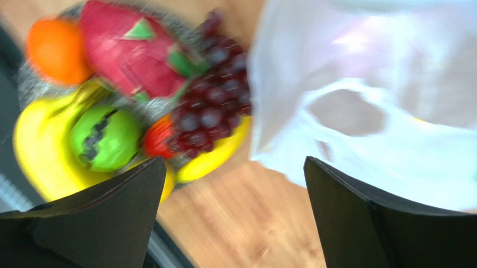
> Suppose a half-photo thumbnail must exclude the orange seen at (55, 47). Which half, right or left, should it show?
right
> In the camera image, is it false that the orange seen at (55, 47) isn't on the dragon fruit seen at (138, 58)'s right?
no
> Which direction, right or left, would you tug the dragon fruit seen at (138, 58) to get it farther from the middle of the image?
left
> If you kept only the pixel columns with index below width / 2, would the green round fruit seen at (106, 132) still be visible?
yes
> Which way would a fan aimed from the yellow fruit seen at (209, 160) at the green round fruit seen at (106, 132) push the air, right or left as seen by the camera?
left
